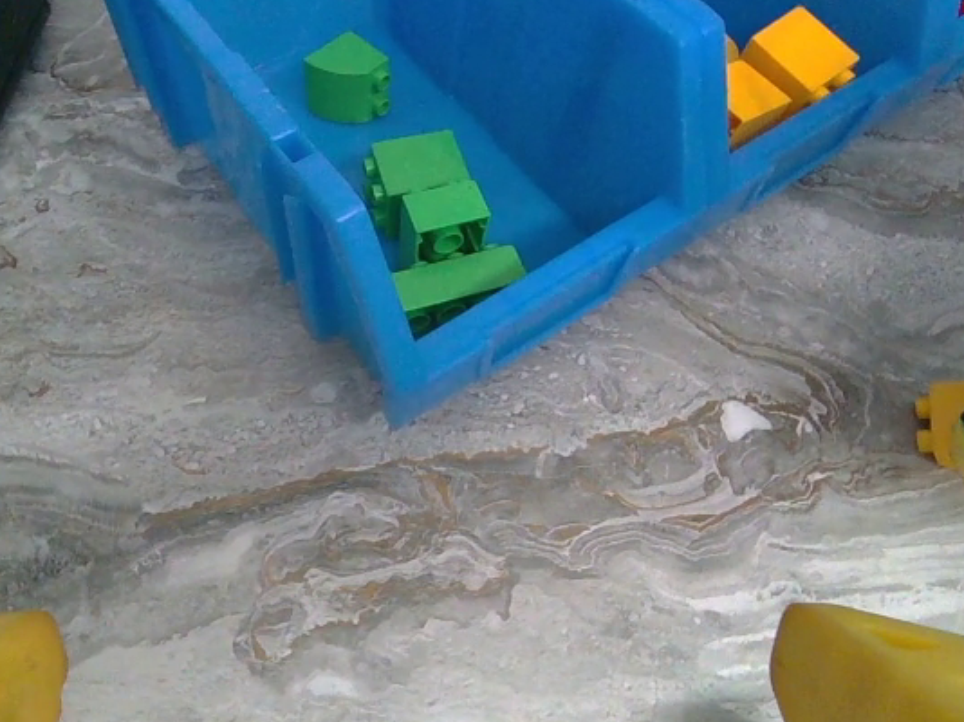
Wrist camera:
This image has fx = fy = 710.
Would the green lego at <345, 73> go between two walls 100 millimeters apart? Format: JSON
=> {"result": true}
